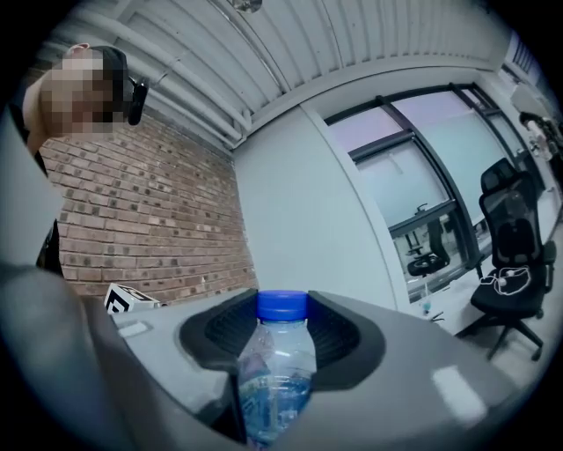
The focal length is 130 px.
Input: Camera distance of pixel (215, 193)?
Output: roughly 1.100 m
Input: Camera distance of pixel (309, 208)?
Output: roughly 1.058 m
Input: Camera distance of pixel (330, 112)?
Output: roughly 1.345 m
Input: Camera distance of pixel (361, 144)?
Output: roughly 1.236 m
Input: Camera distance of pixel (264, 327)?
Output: roughly 0.093 m
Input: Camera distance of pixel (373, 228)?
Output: roughly 0.811 m
